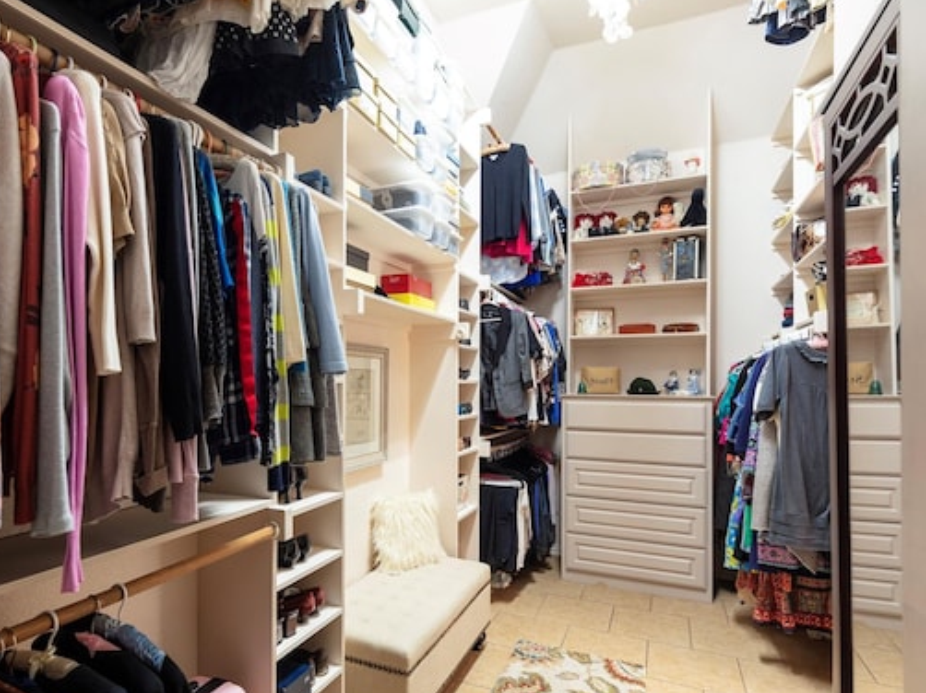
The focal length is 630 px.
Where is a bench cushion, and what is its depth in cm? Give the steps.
Pixel: (408, 610)
Edges: (345, 647), (487, 566)
Span in pixels = sqrt((487 - 345)^2 + (647 - 566)^2) = 163 px
True span ≈ 54.9 cm
Distance from the camera = focal length * true span / span in pixels = 630 * 54.9 / 163 = 212.2 cm
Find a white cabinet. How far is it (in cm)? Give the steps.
Pixel: (641, 432)
Edges: (637, 587), (707, 118)
Span in pixels = sqrt((707 - 637)^2 + (587 - 118)^2) = 474 px
True span ≈ 258.1 cm
Distance from the camera = focal length * true span / span in pixels = 630 * 258.1 / 474 = 343.0 cm
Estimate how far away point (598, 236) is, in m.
3.659
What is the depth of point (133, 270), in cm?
102.0
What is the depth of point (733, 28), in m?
3.098
